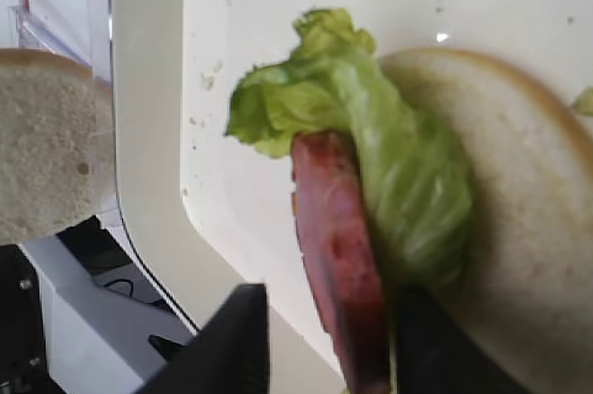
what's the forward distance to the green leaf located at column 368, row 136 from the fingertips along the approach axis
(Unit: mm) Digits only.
11

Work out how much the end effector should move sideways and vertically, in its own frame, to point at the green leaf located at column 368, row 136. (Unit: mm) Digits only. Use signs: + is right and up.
[7, 37]

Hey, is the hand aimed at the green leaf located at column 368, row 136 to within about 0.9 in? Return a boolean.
false

